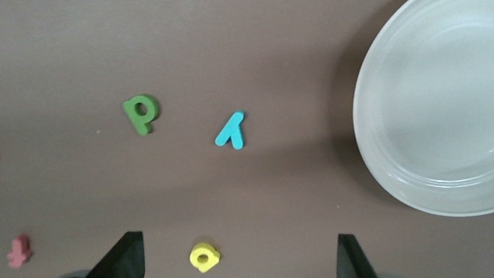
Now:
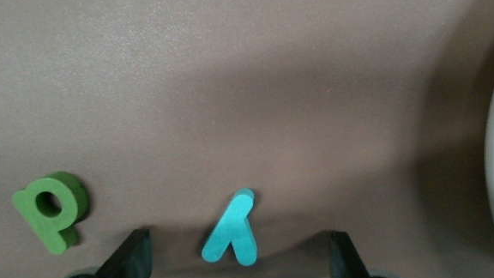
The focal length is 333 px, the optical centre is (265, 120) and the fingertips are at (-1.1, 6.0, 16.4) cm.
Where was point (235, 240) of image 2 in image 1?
[232, 135]
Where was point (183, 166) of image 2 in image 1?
[209, 96]
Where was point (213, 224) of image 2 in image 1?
[222, 126]
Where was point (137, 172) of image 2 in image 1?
[185, 97]
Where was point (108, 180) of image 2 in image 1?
[170, 100]
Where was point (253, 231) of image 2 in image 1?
[242, 132]
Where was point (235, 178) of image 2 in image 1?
[235, 104]
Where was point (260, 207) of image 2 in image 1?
[246, 120]
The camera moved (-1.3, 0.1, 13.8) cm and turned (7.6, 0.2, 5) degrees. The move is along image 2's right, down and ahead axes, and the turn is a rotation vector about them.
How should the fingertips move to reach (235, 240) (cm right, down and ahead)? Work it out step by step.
Match in image 1: (232, 135)
Lens distortion: small
Corrected for the turn = (232, 135) rotated by (-7.6, -0.2, -5) degrees = (234, 183)
Shift in y = 183 - 240 = -57 px
Pixels from centre = 183 - 120 = 63 px
Depth = (focal length · move down - pixels from centre · move ahead) / shift = (333 · 0.1 - 63 · 13.8) / (-57) = (33.3 - 869.4) / (-57) = -836.1 / (-57) = 14.7 cm
Right of the camera = (x - centre x) · depth / focal length = (235 - 265) · 14.7 / 333 = -1.3 cm
Down from the camera = (y - centre y) · depth / focal length = (240 - 120) · 14.7 / 333 = 5.3 cm
From the fingertips = (right, down, depth) - fingertips = (-1.3, 5.3, 14.7) - (-1.1, 6.0, 16.4) = (-0.2, -0.7, -1.7) cm
Would closing now pinch that exact spot? yes
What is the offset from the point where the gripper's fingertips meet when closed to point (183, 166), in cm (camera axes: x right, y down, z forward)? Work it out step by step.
Match in image 1: (209, 96)
Lens distortion: small
Corrected for the turn = (209, 96) rotated by (-7.6, -0.2, -5) degrees = (208, 145)
Shift in x = 208 - 183 = 25 px
Pixels from centre = 208 - 265 = -57 px
Depth = (focal length · move right - pixels from centre · move ahead) / shift = (333 · (-1.3) - (-57) · 13.8) / 25 = (-432.9 - (-786.6)) / 25 = 353.7 / 25 = 14.1 cm
Right of the camera = (x - centre x) · depth / focal length = (183 - 265) · 14.1 / 333 = -3.5 cm
Down from the camera = (y - centre y) · depth / focal length = (166 - 120) · 14.1 / 333 = 1.9 cm
From the fingertips = (right, down, depth) - fingertips = (-3.5, 1.9, 14.1) - (-1.1, 6.0, 16.4) = (-2.4, -4.1, -2.3) cm
Would closing now pinch that exact spot? no
